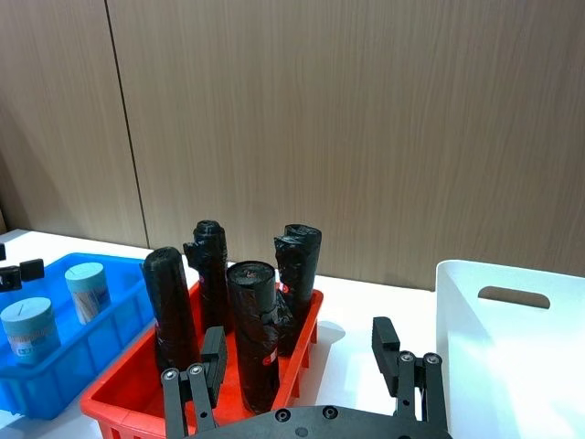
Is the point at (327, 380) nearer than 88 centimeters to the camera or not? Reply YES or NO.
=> YES.
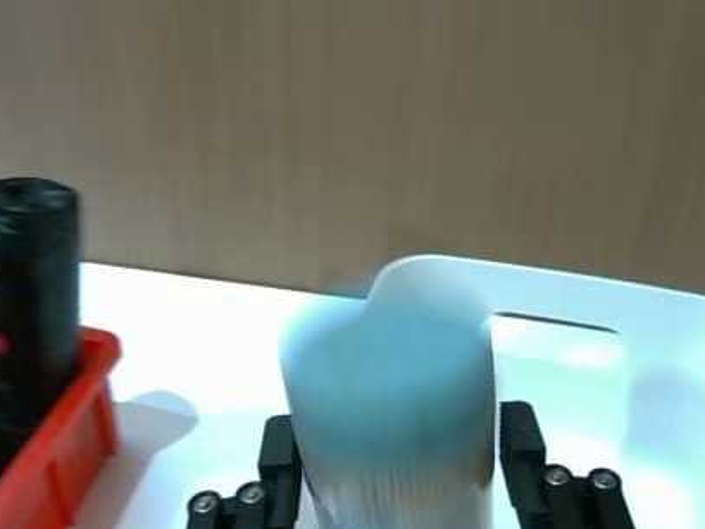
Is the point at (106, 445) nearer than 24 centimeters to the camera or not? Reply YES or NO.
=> NO.
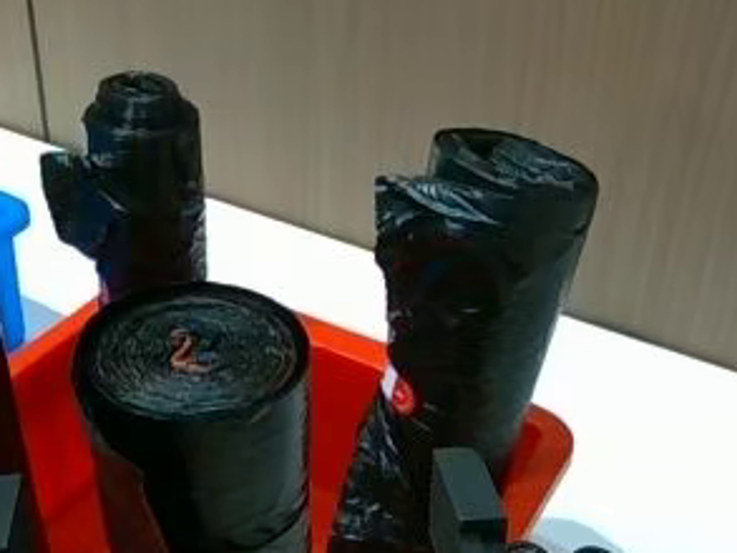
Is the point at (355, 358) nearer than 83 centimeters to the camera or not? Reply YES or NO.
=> YES.
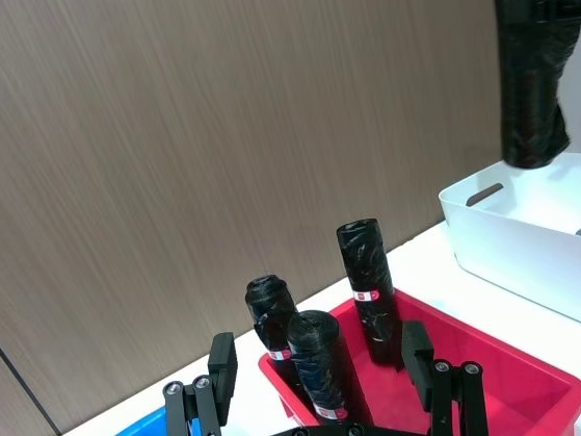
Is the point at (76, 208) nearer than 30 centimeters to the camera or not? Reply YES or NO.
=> NO.
